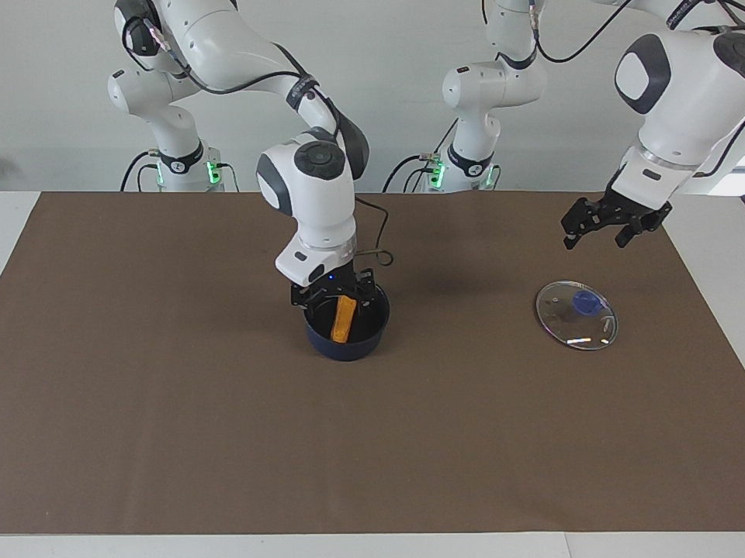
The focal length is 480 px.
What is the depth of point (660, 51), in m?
0.592
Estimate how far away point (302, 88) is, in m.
0.738
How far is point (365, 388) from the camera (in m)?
0.925
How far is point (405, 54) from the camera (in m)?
1.615
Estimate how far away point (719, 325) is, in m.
1.026
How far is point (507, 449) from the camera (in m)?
0.860
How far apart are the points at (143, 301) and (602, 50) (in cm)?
167.6
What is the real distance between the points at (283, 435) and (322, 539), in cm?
18.3
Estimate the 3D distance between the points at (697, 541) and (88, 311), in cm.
119.0
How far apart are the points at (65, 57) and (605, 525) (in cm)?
192.7
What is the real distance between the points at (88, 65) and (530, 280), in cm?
155.2
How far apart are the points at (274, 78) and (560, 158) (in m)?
1.667
